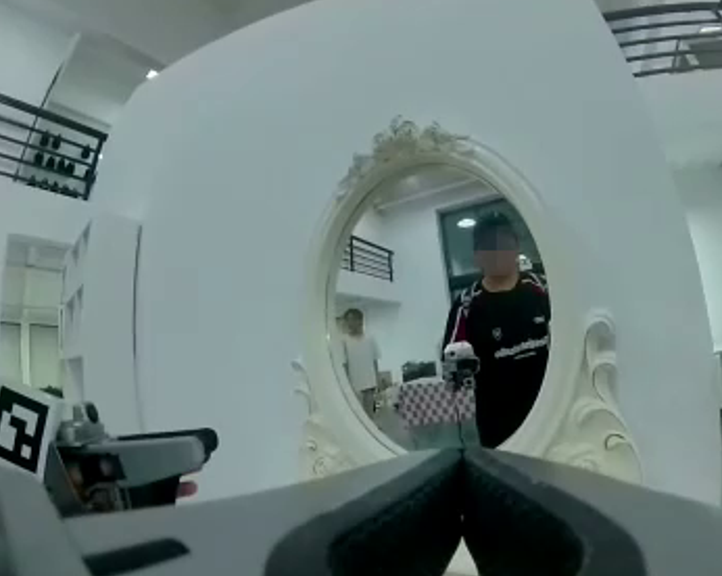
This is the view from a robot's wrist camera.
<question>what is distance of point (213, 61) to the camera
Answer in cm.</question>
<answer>138.0 cm, roughly.</answer>
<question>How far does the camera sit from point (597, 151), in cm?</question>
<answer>It's about 40.3 cm away.</answer>
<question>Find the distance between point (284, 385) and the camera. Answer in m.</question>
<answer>The camera is 0.714 m from point (284, 385).</answer>
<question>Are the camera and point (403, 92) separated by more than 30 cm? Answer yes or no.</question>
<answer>yes</answer>
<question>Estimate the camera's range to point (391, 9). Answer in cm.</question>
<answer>I'd say 73.2 cm.</answer>
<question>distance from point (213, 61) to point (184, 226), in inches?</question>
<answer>My estimate is 35.1 in.</answer>
